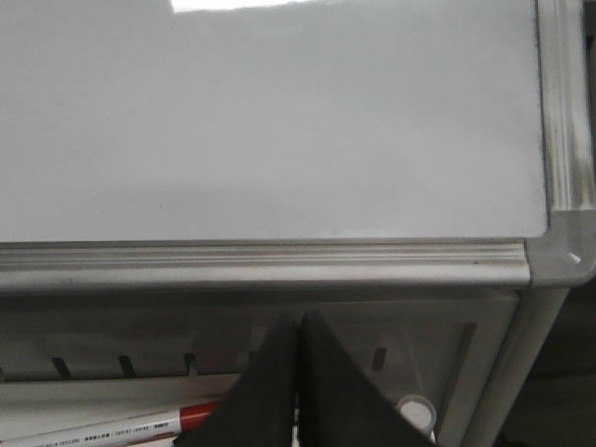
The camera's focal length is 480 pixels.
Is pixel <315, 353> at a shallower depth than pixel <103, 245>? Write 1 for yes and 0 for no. 1
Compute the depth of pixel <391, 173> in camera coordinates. around 19.9 cm
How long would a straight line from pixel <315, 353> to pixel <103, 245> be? around 13.4 cm
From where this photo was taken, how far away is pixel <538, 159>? around 20.0 cm
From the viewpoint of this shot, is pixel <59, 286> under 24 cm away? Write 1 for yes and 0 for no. 1
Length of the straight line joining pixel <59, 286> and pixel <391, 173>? around 14.0 cm
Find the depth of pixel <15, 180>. around 19.7 cm
